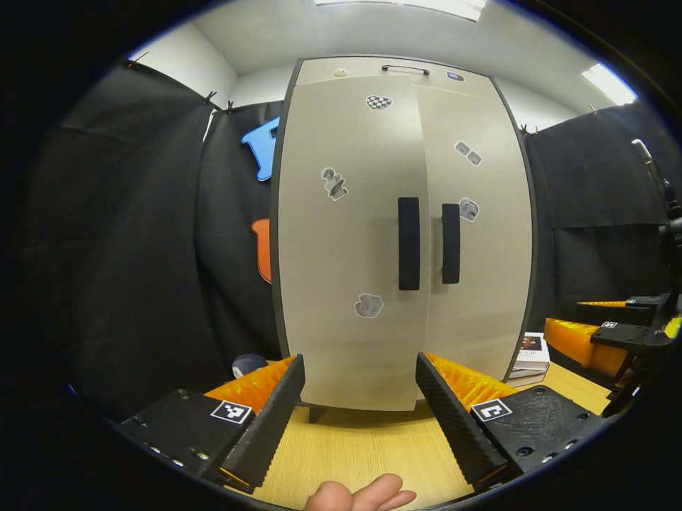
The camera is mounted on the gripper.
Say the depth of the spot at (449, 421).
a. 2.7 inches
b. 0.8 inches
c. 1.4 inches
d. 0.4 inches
a.
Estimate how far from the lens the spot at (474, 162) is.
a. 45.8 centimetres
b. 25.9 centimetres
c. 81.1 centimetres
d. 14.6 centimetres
b.
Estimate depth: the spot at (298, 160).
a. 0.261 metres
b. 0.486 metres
a.
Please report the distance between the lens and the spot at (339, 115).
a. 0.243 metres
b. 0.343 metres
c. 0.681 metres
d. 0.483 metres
a.
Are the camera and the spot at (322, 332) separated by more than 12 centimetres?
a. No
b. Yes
b.
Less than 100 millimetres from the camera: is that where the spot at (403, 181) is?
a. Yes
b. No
b.
